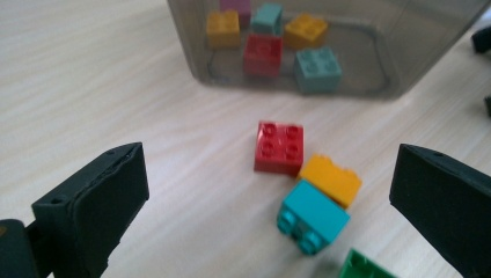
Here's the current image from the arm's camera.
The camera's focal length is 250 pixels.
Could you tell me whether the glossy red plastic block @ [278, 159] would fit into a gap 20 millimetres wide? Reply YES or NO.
NO
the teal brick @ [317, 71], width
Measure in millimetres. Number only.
35
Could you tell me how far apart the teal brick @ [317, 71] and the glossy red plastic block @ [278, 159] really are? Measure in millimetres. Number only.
81
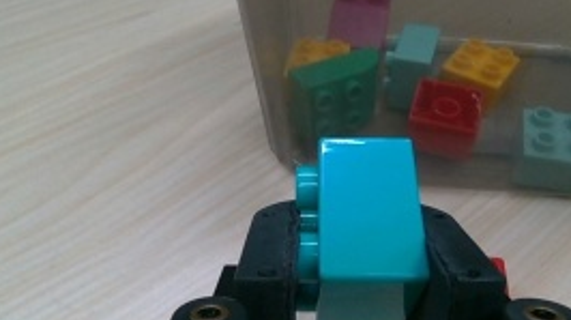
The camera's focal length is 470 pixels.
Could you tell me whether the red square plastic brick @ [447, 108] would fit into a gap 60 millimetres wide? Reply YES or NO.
YES
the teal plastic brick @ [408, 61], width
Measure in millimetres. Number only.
16
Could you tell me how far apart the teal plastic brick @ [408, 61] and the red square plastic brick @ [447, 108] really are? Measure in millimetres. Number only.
28
